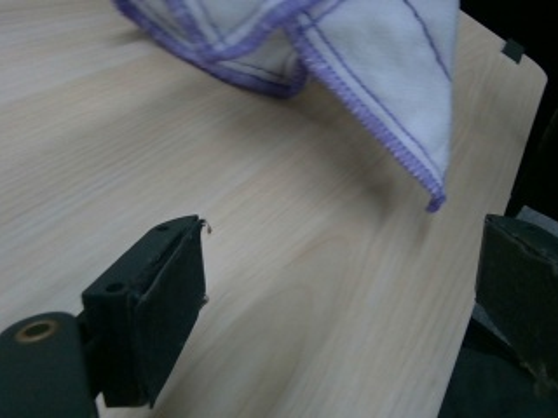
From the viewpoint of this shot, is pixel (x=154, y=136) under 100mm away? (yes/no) no
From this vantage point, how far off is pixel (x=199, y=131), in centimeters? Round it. Around 17cm.
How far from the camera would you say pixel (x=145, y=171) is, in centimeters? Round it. About 15cm from the camera.
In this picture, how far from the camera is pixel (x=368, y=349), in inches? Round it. 5in from the camera.
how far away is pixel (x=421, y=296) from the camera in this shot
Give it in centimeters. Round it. It's about 15cm away.
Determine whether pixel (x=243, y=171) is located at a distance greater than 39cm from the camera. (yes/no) no
